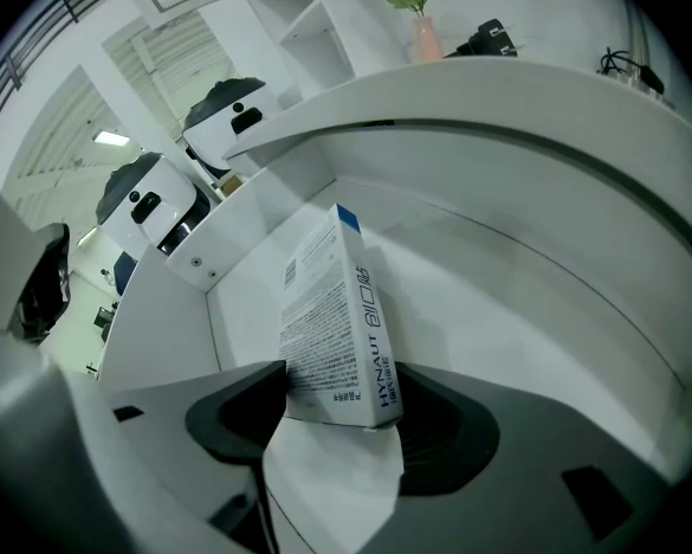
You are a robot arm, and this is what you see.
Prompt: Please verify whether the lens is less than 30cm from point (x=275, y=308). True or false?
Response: true

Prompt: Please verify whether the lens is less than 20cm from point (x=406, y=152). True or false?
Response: true

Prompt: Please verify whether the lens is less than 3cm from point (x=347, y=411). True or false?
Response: false

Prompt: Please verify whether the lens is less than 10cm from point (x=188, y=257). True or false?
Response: false

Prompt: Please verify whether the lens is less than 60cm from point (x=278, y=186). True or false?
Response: true

